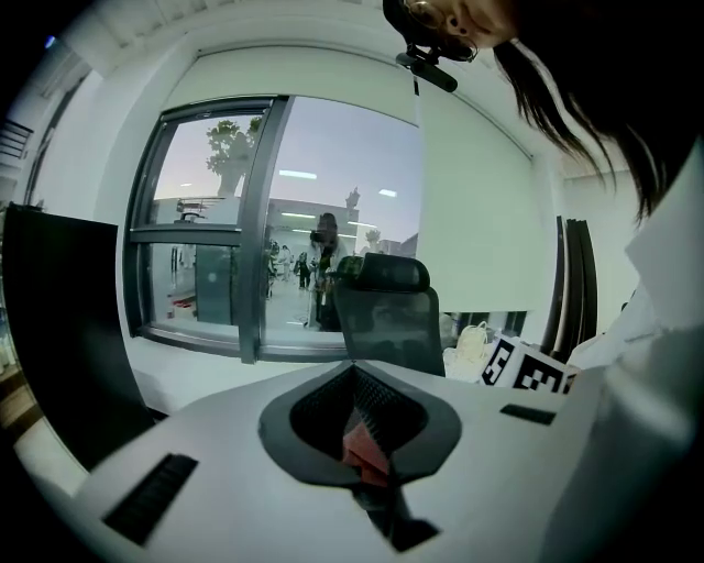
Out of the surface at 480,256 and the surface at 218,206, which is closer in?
The surface at 218,206
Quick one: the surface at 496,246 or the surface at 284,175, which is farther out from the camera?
The surface at 496,246
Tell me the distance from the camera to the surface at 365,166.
83.3 cm
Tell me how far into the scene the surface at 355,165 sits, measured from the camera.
82.4 cm
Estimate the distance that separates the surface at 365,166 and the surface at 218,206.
85.2 cm
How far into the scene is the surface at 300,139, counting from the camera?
75.1 cm
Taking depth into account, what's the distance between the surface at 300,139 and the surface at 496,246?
155.2 cm
